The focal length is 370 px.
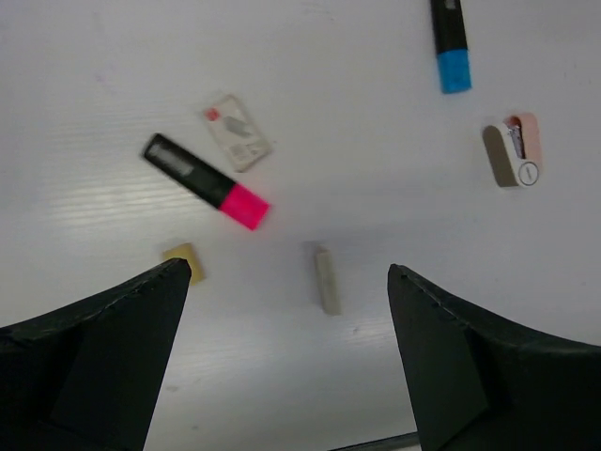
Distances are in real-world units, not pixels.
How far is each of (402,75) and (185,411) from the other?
343 mm

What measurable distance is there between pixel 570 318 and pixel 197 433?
0.375 metres

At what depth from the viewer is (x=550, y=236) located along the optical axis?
1.174ft

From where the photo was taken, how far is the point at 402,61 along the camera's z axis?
32.0 cm

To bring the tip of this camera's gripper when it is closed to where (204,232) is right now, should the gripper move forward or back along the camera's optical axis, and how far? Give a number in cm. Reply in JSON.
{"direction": "forward", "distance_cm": 15.1}

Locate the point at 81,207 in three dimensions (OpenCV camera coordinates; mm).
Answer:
(-170, -17, 283)

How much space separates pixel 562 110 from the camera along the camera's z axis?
35.0cm

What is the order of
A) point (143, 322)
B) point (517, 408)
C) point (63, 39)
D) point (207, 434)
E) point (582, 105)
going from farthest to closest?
1. point (582, 105)
2. point (207, 434)
3. point (63, 39)
4. point (143, 322)
5. point (517, 408)

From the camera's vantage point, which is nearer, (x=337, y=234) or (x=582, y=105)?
(x=337, y=234)

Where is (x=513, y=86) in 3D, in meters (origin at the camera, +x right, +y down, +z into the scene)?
(0.198, -0.132, 0.340)

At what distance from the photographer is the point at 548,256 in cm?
35.9

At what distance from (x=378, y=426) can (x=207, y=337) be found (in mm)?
180

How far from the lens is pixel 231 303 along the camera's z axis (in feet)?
1.014

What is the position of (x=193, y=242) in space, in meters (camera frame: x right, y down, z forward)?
(-0.087, 0.011, 0.300)

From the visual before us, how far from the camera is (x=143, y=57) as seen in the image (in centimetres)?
28.3

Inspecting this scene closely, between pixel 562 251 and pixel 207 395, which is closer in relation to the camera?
pixel 207 395

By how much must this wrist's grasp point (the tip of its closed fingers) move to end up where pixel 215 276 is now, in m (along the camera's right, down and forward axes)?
(-0.064, 0.023, 0.156)

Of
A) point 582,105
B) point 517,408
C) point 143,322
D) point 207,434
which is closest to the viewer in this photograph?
point 517,408

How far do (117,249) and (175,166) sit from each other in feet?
0.265

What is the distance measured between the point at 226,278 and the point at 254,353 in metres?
0.070

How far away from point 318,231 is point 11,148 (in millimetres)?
244

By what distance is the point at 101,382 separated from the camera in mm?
88

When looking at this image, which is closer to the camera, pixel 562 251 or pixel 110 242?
pixel 110 242

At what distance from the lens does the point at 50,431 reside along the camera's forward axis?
73 millimetres

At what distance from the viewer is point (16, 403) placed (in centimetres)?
6.3

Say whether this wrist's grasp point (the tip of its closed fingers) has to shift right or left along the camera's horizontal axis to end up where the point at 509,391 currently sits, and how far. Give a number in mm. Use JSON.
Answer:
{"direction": "right", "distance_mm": 42}

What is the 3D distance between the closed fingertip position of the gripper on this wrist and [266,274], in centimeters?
16.6
